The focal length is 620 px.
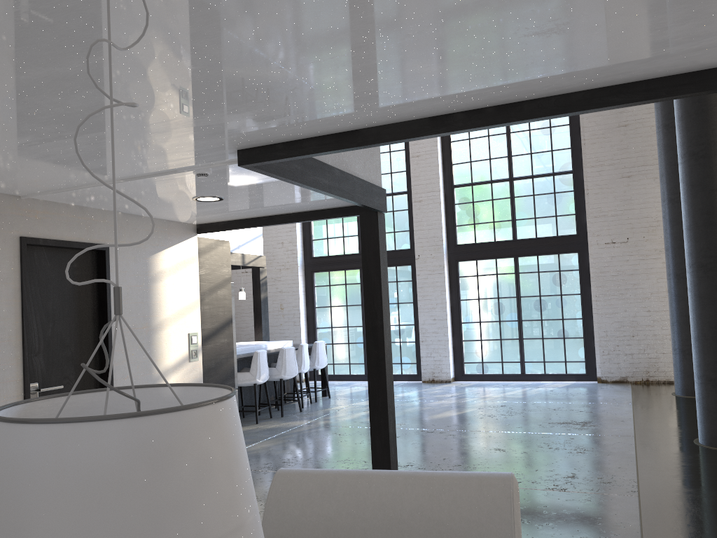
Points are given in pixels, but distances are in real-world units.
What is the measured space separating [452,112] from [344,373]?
32.9 ft

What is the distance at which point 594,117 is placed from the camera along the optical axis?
10.4m

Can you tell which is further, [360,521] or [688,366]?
[688,366]

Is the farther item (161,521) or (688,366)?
(688,366)

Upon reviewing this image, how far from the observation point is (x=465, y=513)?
2.29 meters

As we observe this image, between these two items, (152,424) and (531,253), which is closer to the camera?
(152,424)

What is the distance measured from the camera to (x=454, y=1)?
1.73 metres

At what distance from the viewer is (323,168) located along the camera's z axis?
3.99 metres

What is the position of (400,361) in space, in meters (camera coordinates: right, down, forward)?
(0.81, 1.58, 11.93)

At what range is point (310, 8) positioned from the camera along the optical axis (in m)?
1.72

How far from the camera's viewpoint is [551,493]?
4604 mm

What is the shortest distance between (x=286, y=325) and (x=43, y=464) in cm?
1192

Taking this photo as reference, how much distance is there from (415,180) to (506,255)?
7.13 ft

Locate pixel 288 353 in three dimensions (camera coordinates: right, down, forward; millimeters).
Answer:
(-978, 1040, 8633)

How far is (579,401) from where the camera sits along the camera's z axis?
28.0ft

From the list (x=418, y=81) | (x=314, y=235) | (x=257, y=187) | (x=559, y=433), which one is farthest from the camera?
(x=314, y=235)

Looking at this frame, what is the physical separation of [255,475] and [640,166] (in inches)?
313

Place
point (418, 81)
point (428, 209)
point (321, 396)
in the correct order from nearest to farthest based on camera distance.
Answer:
point (418, 81) < point (321, 396) < point (428, 209)

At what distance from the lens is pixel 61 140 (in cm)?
286

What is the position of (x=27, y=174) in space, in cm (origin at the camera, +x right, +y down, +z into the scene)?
(-186, -58, 349)

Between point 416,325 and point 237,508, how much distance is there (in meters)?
11.0

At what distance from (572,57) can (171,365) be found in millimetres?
4191

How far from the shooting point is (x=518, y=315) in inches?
435
